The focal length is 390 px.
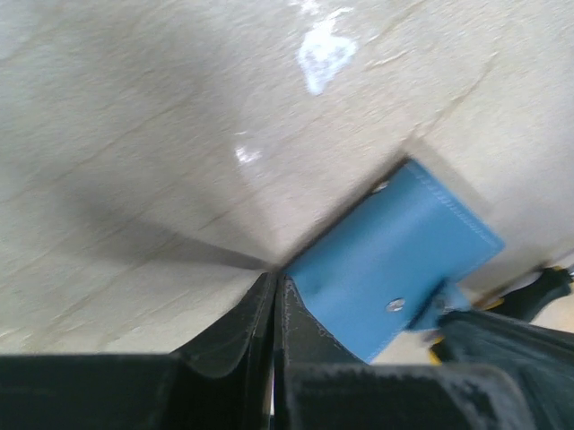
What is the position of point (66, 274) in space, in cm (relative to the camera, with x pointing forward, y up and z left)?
(12.5, -1.9, 7.1)

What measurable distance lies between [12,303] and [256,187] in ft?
0.287

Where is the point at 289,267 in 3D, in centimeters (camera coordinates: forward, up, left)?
(15.9, -2.2, -0.1)

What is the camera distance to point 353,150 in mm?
132

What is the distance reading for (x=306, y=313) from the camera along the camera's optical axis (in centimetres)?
10.2

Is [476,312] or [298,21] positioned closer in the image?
[298,21]

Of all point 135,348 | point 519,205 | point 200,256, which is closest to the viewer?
point 200,256

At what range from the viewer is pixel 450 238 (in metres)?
0.159

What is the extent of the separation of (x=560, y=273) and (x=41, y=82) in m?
0.279

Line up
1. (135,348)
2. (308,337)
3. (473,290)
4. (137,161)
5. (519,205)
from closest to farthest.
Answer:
1. (308,337)
2. (137,161)
3. (135,348)
4. (519,205)
5. (473,290)

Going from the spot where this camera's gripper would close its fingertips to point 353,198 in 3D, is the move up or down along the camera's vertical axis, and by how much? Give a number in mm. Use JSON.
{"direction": "up", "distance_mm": 32}

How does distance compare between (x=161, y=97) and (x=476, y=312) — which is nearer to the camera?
(x=161, y=97)

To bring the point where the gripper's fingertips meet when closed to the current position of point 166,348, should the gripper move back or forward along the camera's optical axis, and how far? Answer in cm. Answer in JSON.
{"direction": "forward", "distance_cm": 1.9}

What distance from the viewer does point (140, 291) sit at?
0.461 ft

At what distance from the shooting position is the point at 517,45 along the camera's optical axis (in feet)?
0.413

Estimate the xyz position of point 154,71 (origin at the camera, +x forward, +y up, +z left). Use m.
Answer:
(0.095, 0.035, 0.032)

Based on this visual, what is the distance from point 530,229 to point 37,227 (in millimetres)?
229

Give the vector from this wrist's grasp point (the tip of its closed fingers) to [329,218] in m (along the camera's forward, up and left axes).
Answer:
(0.000, 0.024, -0.020)

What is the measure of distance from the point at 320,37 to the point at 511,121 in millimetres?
92

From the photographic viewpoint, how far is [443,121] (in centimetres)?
13.7

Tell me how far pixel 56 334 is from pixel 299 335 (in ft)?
0.341

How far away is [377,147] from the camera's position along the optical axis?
0.134 m

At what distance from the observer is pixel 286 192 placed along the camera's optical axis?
0.134 meters

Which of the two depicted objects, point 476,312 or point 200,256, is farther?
point 476,312

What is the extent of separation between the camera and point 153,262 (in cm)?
13.4

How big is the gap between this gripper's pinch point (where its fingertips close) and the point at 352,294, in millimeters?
35

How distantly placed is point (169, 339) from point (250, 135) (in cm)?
10.0
